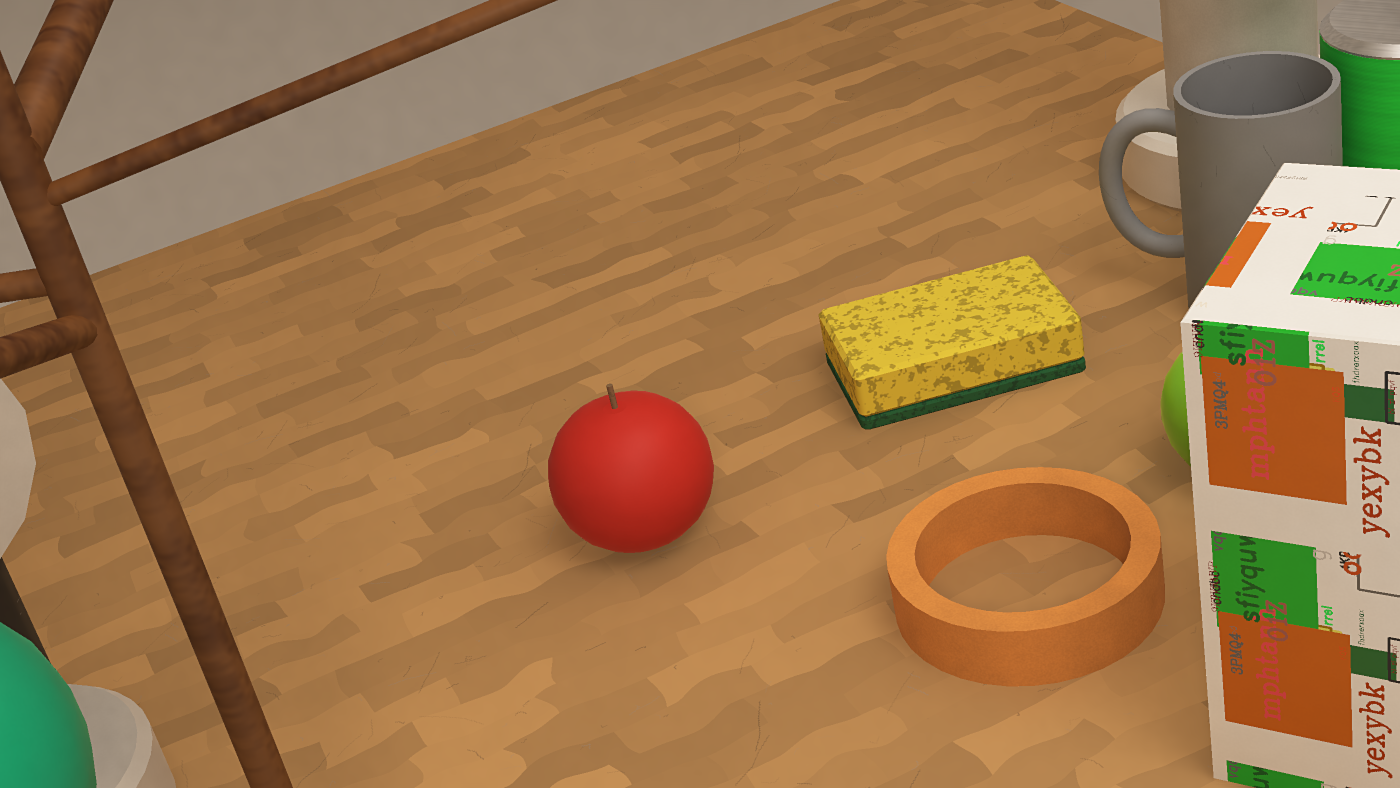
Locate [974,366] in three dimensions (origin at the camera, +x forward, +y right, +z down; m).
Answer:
(0.813, 0.114, -0.011)

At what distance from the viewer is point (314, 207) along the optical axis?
3.710 feet

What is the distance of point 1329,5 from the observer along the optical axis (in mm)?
3047

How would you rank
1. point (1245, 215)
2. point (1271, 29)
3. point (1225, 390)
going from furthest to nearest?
point (1271, 29)
point (1245, 215)
point (1225, 390)

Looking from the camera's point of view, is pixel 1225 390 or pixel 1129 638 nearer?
pixel 1225 390

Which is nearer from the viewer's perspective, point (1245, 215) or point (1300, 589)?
point (1300, 589)

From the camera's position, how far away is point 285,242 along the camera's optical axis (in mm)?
1097

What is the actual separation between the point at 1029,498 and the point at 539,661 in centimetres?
19.2

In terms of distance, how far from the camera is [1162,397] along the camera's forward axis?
736 millimetres

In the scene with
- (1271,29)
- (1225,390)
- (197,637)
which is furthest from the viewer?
(1271,29)

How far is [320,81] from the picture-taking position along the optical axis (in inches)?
15.51

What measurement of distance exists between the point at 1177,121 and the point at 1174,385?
13.4cm

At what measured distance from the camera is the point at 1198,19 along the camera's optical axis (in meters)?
0.894

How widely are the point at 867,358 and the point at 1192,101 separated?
174mm

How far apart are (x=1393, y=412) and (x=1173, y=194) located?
0.427 m

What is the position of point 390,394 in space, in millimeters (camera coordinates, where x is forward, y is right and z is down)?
(924, -146, 0)

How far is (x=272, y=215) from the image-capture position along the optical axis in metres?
1.133

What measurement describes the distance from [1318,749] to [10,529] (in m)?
0.405

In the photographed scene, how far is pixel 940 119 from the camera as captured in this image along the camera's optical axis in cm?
107.0

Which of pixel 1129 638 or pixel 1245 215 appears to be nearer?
pixel 1129 638

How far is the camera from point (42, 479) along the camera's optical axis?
91.8 cm

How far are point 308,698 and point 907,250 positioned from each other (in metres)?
0.375

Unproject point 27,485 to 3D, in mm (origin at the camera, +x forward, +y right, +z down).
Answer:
(611, -210, 29)
